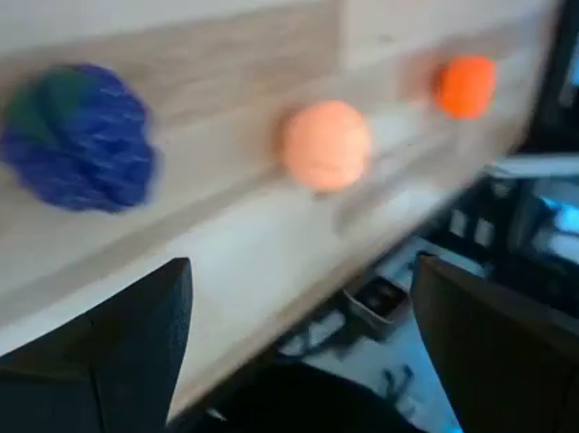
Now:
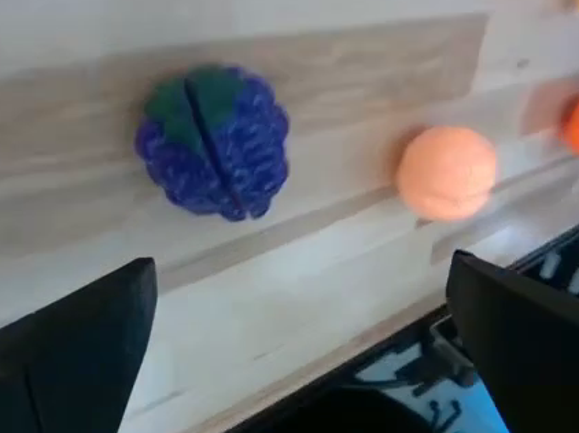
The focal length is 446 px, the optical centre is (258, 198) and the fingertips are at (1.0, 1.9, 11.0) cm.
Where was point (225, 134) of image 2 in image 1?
[80, 129]
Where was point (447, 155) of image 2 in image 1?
[323, 129]
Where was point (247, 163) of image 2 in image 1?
[107, 156]
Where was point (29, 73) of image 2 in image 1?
out of view
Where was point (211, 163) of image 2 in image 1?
[72, 161]
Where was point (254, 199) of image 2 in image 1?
[125, 190]
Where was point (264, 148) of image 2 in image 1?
[123, 138]
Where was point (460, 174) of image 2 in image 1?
[337, 145]
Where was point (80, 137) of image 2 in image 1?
out of view
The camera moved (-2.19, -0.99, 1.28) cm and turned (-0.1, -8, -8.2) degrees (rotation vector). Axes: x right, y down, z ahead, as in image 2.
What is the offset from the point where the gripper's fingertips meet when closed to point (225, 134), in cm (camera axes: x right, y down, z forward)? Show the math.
Same point in image 1: (80, 129)
Lens distortion: small
With the camera's turn undone = (80, 129) rotated by (0.1, 8, 8.2) degrees = (160, 112)
Shift in x = 160 - 225 = -65 px
Pixels from centre = 160 - 258 = -98 px
Depth = (focal length · move right - pixels from centre · move ahead) / shift = (446 · (-2.19) - (-98) · 1.28) / (-65) = (-976.74 - (-125.44)) / (-65) = -851.3 / (-65) = 13.1 cm
Right of the camera = (x - centre x) · depth / focal length = (225 - 258) · 13.1 / 446 = -1.0 cm
Down from the camera = (y - centre y) · depth / focal length = (134 - 198) · 13.1 / 446 = -1.9 cm
Offset = (right, down, depth) - fingertips = (-1.0, -1.9, 13.1) - (1.0, 1.9, 11.0) = (-2.0, -3.8, 2.1) cm
Between the fingers? no
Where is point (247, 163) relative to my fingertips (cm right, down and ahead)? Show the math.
Same point in image 1: (107, 156)
Lens distortion: small
With the camera's turn undone = (107, 156) rotated by (0.1, 8, 8.2) degrees = (181, 141)
Shift in x = 181 - 247 = -66 px
Pixels from centre = 181 - 258 = -77 px
Depth = (focal length · move right - pixels from centre · move ahead) / shift = (446 · (-2.19) - (-77) · 1.28) / (-66) = (-976.74 - (-98.56)) / (-66) = -878.18 / (-66) = 13.3 cm
Right of the camera = (x - centre x) · depth / focal length = (247 - 258) · 13.3 / 446 = -0.3 cm
Down from the camera = (y - centre y) · depth / focal length = (163 - 198) · 13.3 / 446 = -1.0 cm
Offset = (right, down, depth) - fingertips = (-0.3, -1.0, 13.3) - (1.0, 1.9, 11.0) = (-1.3, -2.9, 2.3) cm
Between the fingers? no
